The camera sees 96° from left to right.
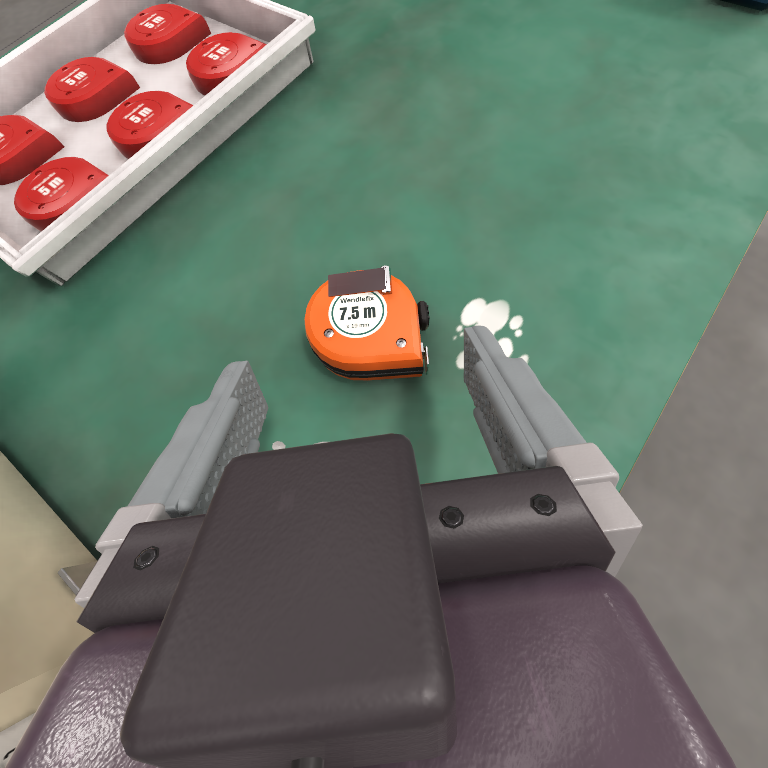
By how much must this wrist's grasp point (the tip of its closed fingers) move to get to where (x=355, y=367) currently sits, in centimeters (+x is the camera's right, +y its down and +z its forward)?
(-0.6, -0.3, 4.6)

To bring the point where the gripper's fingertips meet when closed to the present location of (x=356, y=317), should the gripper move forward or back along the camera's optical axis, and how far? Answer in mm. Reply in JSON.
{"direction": "forward", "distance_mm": 50}

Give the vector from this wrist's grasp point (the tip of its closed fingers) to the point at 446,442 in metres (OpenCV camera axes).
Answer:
(0.050, 0.043, 0.056)

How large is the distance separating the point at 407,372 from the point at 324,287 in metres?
0.07

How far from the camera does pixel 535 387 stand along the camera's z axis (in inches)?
4.30

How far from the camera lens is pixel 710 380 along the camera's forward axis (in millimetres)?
1007

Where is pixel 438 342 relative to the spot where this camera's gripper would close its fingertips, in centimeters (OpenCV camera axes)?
(4.8, -2.2, 7.8)

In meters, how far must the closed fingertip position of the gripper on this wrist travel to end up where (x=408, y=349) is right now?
0.05

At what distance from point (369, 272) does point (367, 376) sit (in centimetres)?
6.5

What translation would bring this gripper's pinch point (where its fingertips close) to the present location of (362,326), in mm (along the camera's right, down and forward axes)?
(-2, -28, 48)

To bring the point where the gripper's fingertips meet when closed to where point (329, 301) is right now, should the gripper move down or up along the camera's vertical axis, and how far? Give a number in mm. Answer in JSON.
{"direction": "up", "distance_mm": 45}

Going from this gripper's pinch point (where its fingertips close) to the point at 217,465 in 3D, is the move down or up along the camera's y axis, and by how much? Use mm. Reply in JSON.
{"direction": "down", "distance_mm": 34}

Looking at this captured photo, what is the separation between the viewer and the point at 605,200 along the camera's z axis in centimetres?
26.4

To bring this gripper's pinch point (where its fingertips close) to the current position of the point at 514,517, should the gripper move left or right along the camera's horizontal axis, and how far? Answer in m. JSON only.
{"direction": "right", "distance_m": 0.035}

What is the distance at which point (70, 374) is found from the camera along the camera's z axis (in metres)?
0.25

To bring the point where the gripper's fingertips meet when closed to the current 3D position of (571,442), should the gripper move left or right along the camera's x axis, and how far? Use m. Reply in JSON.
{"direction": "right", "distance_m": 0.060}

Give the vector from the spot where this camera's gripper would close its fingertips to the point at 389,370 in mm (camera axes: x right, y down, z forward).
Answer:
(14, -2, 50)

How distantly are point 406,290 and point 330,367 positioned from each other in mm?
67

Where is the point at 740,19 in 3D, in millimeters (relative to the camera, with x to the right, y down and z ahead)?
(334, -341, 320)

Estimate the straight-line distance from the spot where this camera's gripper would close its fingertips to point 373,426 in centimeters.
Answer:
7.1
